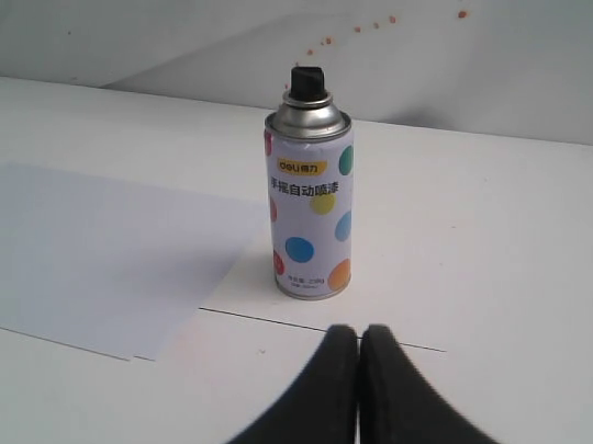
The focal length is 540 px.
Suppose a robot must pull the paper at [104, 255], not push it, so it lines up with the image centre. Which side of the paper at [104, 255] should the gripper hold, left or right?
[A] right
[B] left
Answer: [A]
Measuring x from the photo's centre, increasing to the right, is the paper at [104, 255]'s horizontal error positive or negative?
[A] positive
[B] negative
Answer: [B]
